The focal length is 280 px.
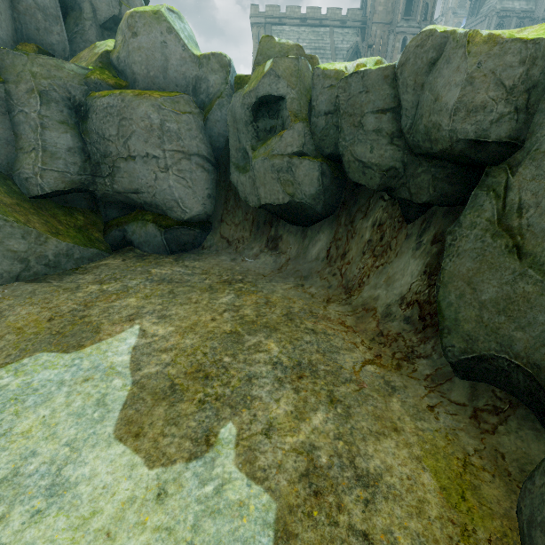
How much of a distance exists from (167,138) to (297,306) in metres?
7.80

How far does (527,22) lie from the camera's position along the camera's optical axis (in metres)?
45.4

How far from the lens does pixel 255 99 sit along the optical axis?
360 inches

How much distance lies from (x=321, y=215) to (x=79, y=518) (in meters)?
8.90

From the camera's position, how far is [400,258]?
25.0ft

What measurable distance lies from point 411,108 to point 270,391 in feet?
21.3

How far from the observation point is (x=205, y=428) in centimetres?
465

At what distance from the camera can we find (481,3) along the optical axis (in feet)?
156

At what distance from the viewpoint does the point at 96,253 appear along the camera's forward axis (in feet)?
36.8

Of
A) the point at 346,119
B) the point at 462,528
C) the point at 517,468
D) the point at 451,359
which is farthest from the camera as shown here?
the point at 346,119

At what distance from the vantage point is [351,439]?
4.48 metres

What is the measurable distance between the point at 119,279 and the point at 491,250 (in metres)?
10.3

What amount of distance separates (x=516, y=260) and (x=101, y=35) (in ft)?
65.1

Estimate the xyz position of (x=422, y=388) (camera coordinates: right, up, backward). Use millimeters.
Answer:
(2915, -2245, -5420)

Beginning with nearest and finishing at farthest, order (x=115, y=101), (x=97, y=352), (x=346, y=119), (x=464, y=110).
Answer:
1. (x=464, y=110)
2. (x=97, y=352)
3. (x=346, y=119)
4. (x=115, y=101)

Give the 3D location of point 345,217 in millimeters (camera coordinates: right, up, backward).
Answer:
(2472, 1830, -9540)

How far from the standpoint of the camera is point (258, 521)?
3.49 meters

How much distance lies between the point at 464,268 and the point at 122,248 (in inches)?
486

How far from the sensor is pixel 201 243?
1248 centimetres

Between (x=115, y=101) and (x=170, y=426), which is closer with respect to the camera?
(x=170, y=426)

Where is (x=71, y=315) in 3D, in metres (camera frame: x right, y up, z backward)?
(-5.37, -1.16, -7.67)

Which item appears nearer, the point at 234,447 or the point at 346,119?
the point at 234,447

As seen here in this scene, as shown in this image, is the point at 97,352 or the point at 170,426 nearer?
the point at 170,426
